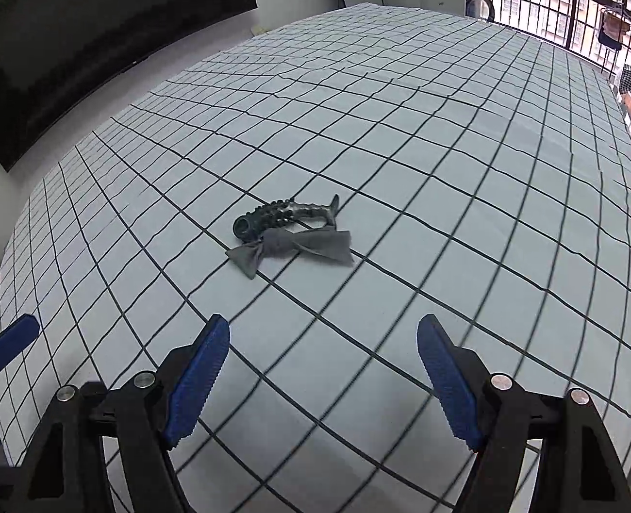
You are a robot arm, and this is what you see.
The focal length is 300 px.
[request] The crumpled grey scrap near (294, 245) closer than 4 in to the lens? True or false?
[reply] false
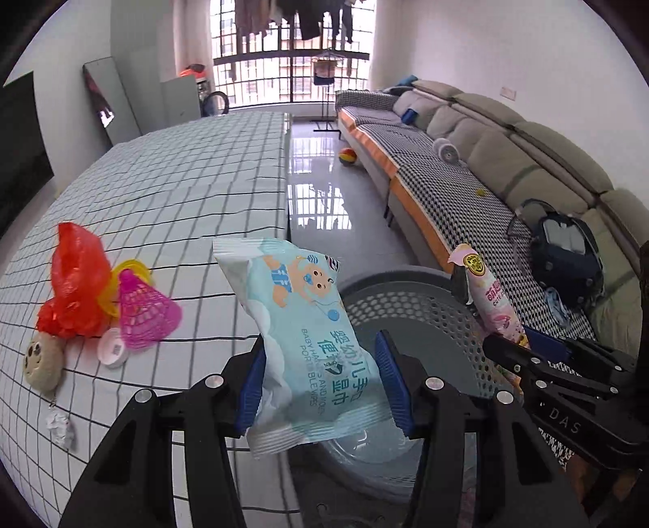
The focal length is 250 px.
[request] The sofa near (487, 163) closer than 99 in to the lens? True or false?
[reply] true
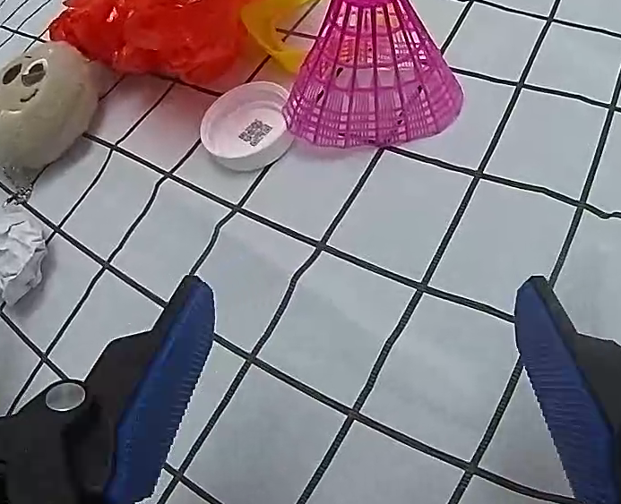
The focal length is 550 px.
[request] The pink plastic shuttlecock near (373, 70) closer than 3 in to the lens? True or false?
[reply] false
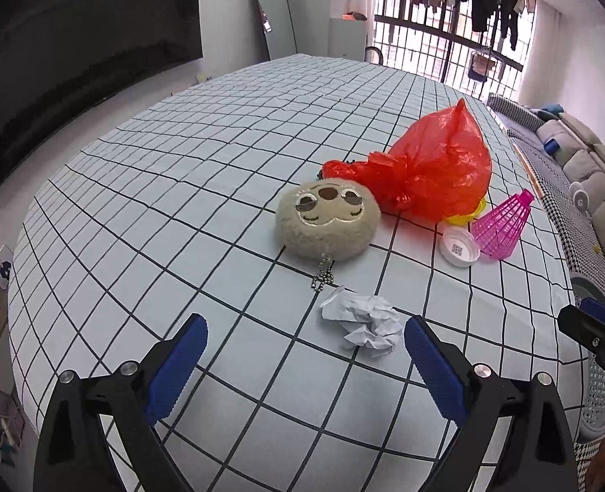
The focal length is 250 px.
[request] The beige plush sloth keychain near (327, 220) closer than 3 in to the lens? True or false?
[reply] false
